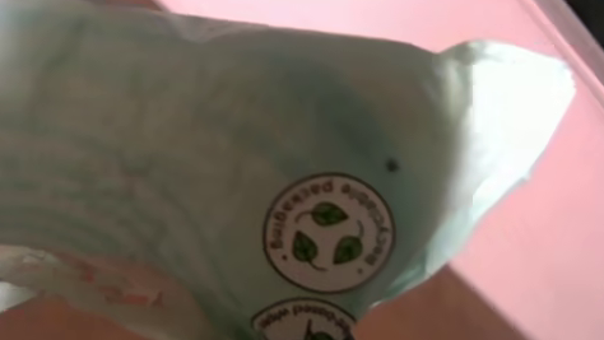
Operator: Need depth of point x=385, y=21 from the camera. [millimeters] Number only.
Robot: 487
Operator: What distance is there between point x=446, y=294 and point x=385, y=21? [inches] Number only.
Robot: 19.8
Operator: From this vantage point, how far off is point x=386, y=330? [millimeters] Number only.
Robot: 632
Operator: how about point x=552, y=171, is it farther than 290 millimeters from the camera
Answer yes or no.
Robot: Yes.
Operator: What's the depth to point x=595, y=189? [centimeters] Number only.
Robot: 56.4
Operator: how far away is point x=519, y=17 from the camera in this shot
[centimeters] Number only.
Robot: 44.1
